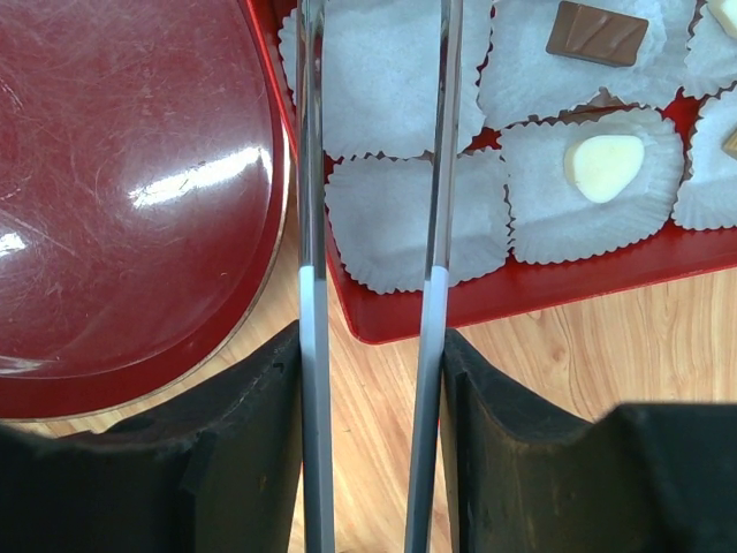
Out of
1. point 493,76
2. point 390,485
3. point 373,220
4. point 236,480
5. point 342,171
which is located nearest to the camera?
point 236,480

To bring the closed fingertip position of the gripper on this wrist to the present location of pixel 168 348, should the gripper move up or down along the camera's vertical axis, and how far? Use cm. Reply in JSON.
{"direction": "down", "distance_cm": 2.3}

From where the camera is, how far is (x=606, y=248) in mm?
231

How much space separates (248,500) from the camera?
0.305 ft

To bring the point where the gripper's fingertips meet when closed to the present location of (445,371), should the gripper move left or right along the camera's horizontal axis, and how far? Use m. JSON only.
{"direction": "right", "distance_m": 0.018}

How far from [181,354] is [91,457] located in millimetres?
241

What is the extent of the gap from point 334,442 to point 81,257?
184 millimetres

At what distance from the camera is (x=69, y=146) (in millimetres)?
230

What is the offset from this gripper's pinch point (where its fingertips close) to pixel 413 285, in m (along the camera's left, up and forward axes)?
(-0.021, 0.013, 0.098)

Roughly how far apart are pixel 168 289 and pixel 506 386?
217 mm

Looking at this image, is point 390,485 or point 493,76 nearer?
point 493,76

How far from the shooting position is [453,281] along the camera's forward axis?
9.52 inches

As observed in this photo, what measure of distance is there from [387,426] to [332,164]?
18.0cm

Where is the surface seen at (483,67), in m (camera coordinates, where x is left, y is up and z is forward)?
(-0.048, 0.087, 0.201)

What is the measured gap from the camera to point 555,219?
23.5 centimetres

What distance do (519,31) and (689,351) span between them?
224 millimetres

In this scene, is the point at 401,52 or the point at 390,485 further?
the point at 390,485

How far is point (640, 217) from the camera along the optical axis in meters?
0.234

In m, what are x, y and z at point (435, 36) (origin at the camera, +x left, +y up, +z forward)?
(-0.029, 0.103, 0.208)

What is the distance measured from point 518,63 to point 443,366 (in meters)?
0.145

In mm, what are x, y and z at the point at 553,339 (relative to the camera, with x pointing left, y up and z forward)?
(-111, -37, 290)

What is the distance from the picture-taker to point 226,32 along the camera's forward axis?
20.9cm

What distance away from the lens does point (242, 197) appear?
0.243m

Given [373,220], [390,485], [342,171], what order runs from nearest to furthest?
[342,171], [373,220], [390,485]

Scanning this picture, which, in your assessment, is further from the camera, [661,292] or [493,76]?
[661,292]

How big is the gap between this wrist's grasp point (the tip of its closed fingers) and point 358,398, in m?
0.169

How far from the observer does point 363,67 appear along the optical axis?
0.705 ft
